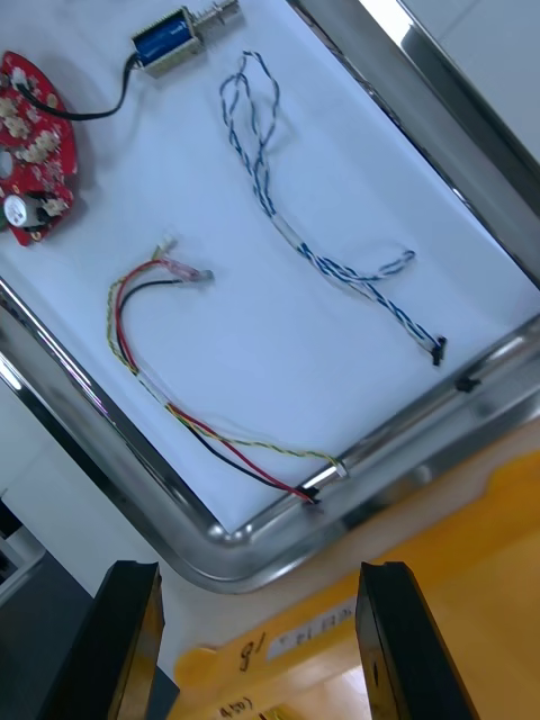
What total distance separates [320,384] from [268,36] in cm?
16.7

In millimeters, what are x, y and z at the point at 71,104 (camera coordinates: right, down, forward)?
(-99, -133, 229)

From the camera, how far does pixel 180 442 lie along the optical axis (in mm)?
263

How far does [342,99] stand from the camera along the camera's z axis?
7.92 inches

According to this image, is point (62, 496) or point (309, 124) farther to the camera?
point (62, 496)

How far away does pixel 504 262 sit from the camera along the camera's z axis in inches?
7.94

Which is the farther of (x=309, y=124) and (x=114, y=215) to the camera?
(x=114, y=215)

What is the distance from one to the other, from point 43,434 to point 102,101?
0.665 ft

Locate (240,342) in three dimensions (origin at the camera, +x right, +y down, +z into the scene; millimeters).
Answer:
(-11, -9, 240)

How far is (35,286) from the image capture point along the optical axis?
0.856 feet

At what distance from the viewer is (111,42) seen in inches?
8.55

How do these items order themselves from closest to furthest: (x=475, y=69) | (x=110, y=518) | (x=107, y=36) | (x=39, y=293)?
(x=475, y=69) < (x=107, y=36) < (x=39, y=293) < (x=110, y=518)

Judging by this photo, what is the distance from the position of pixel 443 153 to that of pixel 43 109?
191mm

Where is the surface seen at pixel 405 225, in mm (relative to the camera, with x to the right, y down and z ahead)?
(68, -63, 208)

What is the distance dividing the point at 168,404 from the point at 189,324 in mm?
50

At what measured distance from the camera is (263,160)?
0.705 feet

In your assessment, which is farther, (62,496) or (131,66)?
(62,496)

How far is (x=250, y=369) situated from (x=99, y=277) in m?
0.100

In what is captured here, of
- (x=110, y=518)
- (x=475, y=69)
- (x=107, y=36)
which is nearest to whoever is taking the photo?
(x=475, y=69)

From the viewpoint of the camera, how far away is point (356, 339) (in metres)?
0.225

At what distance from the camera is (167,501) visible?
0.838 feet

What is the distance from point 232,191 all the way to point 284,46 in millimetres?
68

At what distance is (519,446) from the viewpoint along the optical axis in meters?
0.223
